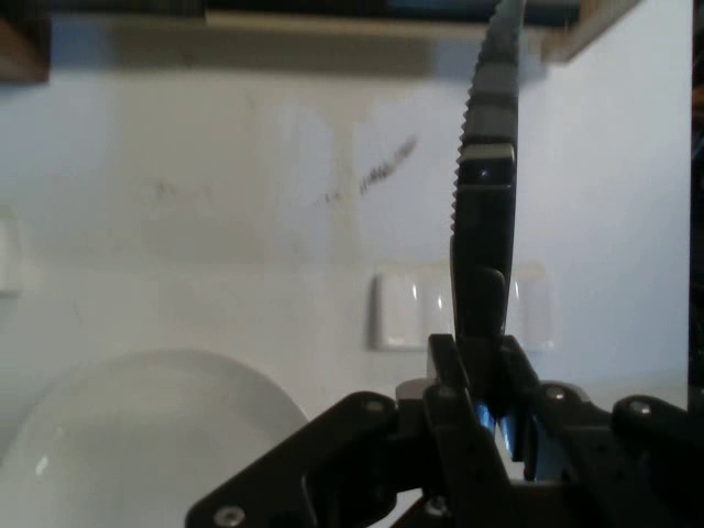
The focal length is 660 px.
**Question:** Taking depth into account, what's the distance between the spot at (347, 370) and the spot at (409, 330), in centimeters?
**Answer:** Approximately 4.5 centimeters.

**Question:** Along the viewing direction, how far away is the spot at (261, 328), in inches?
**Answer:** Estimated at 15.5 inches.

